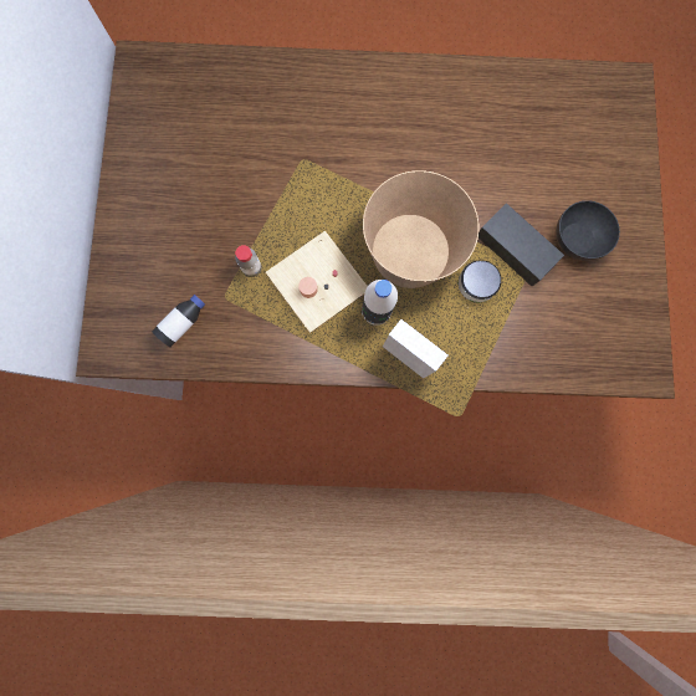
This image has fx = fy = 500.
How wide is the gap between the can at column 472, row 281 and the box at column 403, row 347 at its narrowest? roughly 15.6 cm
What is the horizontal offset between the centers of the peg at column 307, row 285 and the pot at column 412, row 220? roughly 23.6 cm
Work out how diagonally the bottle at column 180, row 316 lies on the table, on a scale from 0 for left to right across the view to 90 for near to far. roughly 48°
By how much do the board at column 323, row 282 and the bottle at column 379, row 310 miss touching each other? roughly 1.2 cm
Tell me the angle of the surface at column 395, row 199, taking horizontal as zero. roughly 79°
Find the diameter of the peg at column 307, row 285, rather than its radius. roughly 3.8 cm
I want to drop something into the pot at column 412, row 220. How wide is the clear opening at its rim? roughly 21.6 cm
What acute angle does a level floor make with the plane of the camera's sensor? roughly 9°
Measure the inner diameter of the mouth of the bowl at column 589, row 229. roughly 12.3 cm
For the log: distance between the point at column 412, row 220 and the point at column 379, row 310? roughly 27.3 cm
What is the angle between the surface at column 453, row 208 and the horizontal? roughly 79°
